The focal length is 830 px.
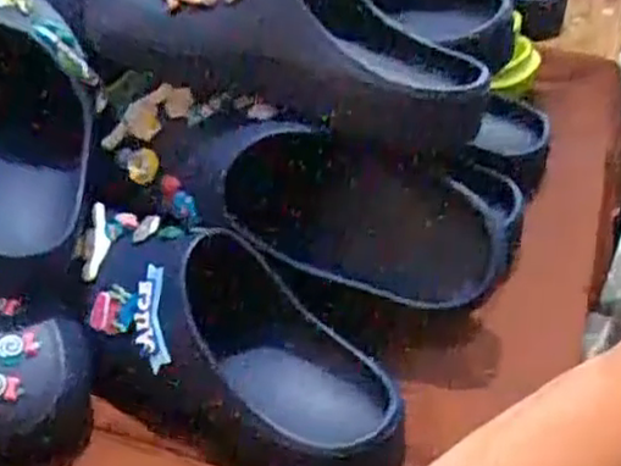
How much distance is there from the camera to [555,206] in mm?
873

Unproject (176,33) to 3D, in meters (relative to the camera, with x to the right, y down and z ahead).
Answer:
(-0.087, -0.127, 0.542)

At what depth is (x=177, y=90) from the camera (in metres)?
0.57

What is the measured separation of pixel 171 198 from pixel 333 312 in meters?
0.14

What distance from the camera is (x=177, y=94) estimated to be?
569mm

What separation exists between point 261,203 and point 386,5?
210 mm

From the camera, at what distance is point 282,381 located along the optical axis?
0.52 m

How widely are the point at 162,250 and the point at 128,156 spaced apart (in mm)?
81

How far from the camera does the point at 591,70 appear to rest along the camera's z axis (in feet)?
2.79

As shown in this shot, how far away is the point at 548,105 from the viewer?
0.83 metres

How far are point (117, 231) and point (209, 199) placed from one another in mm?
70

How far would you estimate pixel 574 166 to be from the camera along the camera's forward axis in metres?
0.86

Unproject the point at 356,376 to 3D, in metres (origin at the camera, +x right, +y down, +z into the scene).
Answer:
(0.029, 0.091, 0.517)

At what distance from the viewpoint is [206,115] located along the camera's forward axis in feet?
1.86

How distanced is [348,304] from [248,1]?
0.20 metres

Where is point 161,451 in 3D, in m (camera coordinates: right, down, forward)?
(-0.092, 0.135, 0.498)

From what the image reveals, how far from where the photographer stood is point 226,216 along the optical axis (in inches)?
22.24
